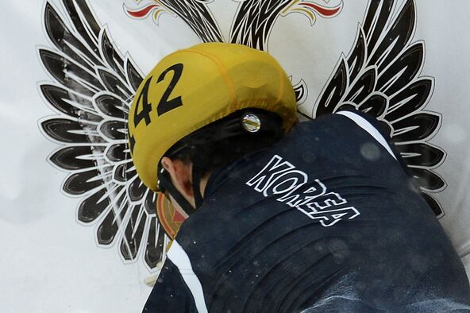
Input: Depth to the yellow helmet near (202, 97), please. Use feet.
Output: 6.5 feet.
